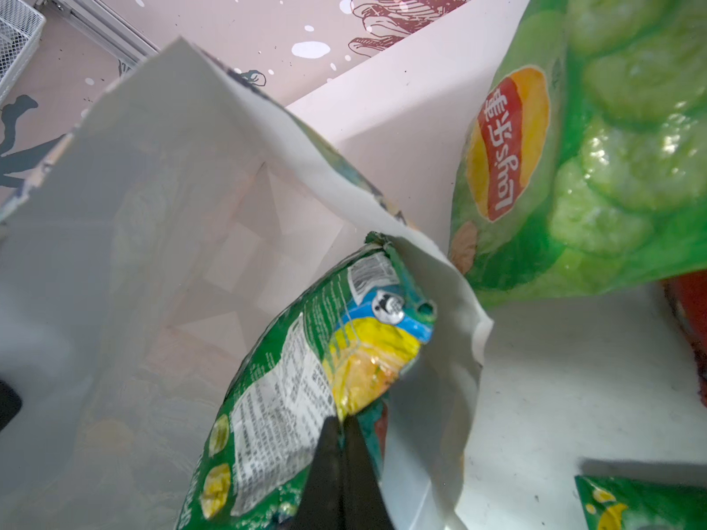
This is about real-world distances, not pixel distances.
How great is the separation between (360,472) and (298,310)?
0.07 metres

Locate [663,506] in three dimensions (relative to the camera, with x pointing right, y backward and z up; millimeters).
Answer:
(133, -135, -98)

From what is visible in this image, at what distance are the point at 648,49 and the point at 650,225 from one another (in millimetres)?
49

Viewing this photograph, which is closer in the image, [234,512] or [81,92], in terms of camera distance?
[234,512]

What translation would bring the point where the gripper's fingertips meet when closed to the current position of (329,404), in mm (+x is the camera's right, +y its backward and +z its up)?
(-3, 0, 8)

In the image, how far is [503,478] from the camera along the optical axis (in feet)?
0.61

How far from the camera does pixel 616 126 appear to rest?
0.10 meters

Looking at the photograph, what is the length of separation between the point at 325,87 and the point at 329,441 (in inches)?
20.47

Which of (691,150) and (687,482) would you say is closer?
(691,150)

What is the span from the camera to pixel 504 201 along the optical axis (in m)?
0.17

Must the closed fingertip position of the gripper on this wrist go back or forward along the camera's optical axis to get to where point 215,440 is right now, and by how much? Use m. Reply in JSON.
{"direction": "forward", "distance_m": 0.032}

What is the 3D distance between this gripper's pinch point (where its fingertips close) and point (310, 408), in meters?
0.01

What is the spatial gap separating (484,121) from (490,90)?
0.02 metres

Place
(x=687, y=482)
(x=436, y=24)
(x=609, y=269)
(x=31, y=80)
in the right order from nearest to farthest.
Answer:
(x=609, y=269), (x=687, y=482), (x=436, y=24), (x=31, y=80)

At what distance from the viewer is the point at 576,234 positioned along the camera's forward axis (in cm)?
12.1

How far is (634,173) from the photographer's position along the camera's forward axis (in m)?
0.10

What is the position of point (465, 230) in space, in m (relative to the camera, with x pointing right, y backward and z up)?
(0.075, -0.205, 0.022)

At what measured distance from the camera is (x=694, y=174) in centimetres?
8.7

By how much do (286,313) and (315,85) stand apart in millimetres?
497

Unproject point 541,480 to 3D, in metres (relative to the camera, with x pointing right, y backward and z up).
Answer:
(0.106, -0.174, -0.114)

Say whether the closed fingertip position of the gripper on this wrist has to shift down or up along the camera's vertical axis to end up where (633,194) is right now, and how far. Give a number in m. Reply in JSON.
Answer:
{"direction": "up", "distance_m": 0.071}

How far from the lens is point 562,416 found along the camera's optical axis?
0.582 ft

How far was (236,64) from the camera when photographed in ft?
1.69

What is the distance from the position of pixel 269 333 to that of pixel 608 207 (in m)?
0.14

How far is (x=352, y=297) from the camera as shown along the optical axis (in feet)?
0.33

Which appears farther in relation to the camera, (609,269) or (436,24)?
(436,24)

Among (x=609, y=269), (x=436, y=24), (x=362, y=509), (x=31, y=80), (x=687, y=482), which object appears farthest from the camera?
(x=31, y=80)
